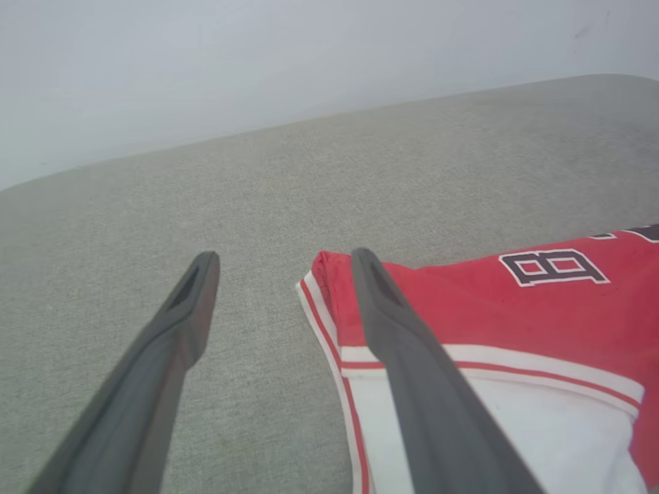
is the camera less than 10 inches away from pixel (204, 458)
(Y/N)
Y

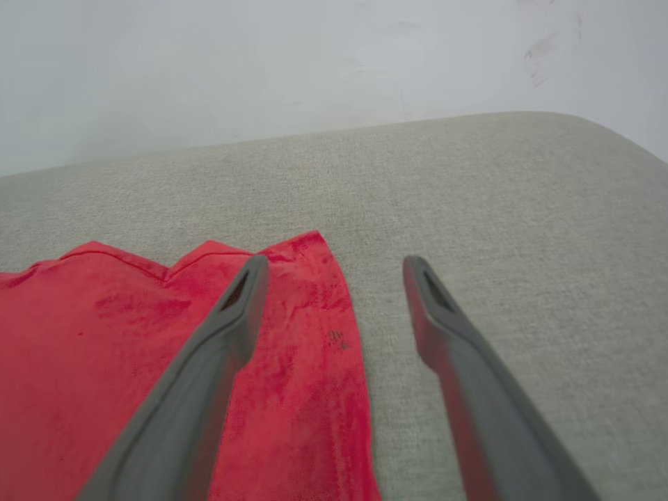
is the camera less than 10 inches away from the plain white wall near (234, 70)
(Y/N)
N

